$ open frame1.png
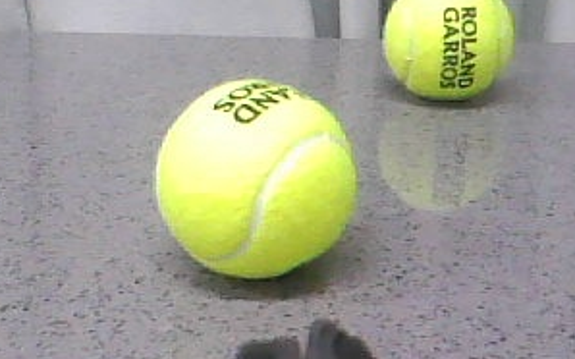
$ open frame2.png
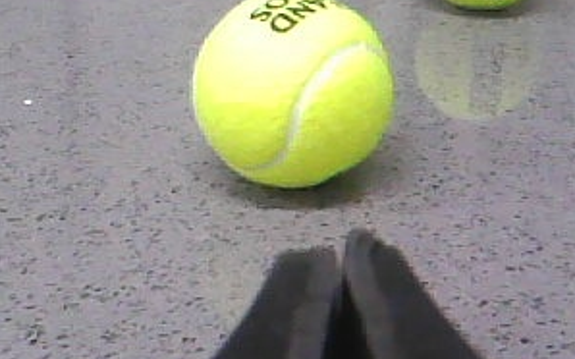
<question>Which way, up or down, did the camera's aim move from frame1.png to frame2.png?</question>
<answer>Down.</answer>
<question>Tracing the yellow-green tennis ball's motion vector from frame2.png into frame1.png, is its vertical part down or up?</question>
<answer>Down.</answer>
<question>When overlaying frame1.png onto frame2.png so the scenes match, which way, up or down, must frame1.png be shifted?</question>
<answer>Up.</answer>
